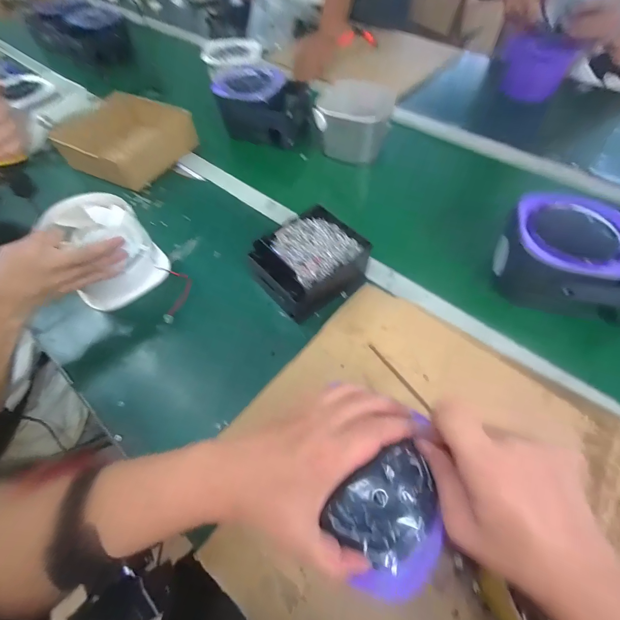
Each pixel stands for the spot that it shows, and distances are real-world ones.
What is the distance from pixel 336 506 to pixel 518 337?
683 mm

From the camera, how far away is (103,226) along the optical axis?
495mm

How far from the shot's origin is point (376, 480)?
0.843 feet

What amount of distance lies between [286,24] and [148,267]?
0.974 metres

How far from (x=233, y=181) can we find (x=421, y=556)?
0.657 m

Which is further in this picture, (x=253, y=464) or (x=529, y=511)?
(x=253, y=464)

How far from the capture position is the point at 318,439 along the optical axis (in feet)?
0.772

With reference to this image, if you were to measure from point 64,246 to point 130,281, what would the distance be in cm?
11.2

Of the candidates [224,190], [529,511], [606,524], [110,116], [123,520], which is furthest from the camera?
[110,116]

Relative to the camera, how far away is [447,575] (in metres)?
0.306

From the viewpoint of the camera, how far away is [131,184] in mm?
661

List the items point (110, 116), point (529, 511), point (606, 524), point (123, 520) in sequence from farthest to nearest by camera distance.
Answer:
point (110, 116) > point (606, 524) > point (123, 520) > point (529, 511)

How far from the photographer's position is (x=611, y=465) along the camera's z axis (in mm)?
352

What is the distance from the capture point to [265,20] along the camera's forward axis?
1018 mm

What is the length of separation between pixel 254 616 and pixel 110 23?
59.29 inches

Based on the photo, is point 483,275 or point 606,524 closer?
point 606,524

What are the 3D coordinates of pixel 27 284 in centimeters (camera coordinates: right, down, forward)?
(-33.2, -3.0, 38.7)

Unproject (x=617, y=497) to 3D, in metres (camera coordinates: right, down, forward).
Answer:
(0.316, 0.192, 0.338)

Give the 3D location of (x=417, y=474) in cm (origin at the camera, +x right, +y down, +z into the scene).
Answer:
(8.3, 12.7, 25.5)

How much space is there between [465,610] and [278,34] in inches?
54.55

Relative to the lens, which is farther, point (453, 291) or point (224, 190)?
point (453, 291)

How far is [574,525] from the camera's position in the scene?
0.200 meters

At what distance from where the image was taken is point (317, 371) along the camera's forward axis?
1.393 ft
